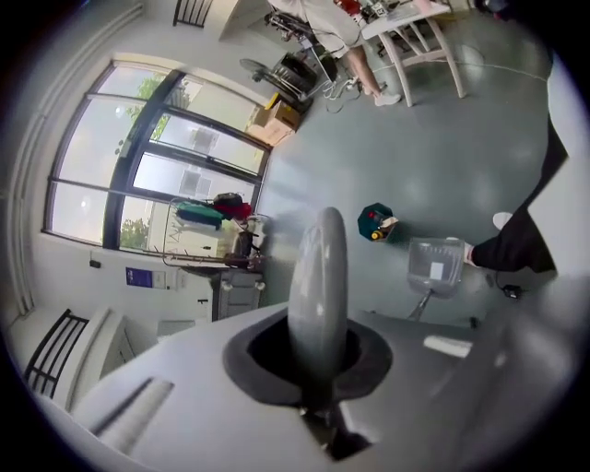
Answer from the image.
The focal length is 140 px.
Give me the depth of the trash can @ x=376, y=221. Answer in millimeters. No need to be exact.

817 mm.

What's the straight distance from the trash can @ x=376, y=221 over to the spot at x=365, y=147, in millimeters? No need to be exact.

790 mm.

What's the distance to the spot at x=349, y=202 from the camera position, in millimeters? No need to be exact.

1178 mm.

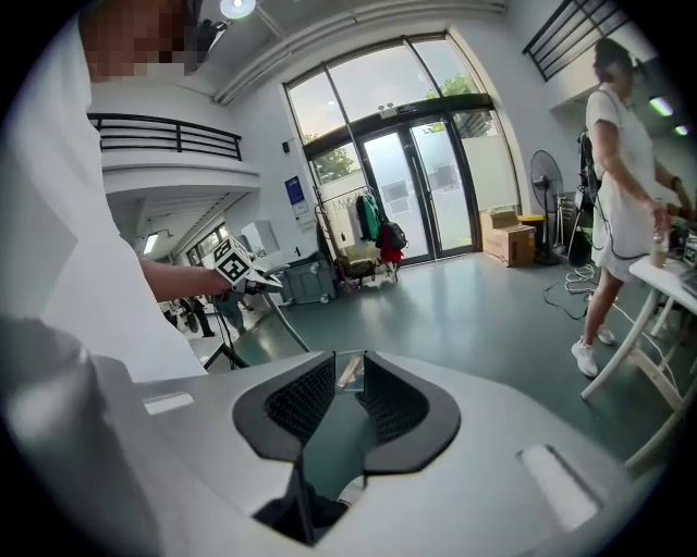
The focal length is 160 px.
Give me the depth of the spot at x=286, y=247. Answer in millimeters. No need to be exact.

3034 mm.

What's the straight distance from the spot at x=405, y=301 over to the spot at x=255, y=330, in millimeters? No need to be exact.

2277 mm.

What's the distance to the spot at x=320, y=347 from the camera position, in millimeters? No need to be exact.

1553 mm.

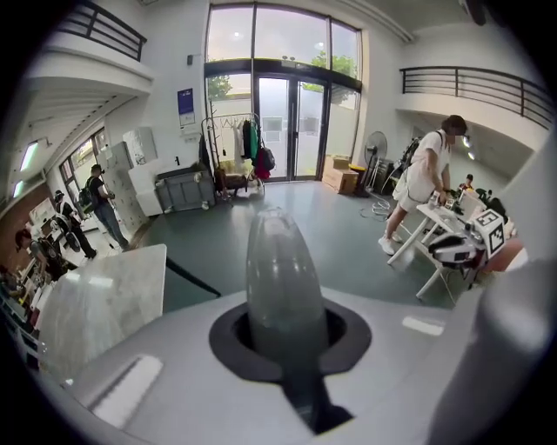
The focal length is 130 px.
Give me the depth of the spot at x=265, y=170. Answer in millimeters. No need to be exact.

2424 mm.

What's the straight distance from the spot at x=208, y=178 over to the spot at x=333, y=108, in millimeters? No need to be exact.

3004 mm.

What's the distance to the spot at x=225, y=209 from the camera position, in millimeters? No need to be exact.

2114 mm.

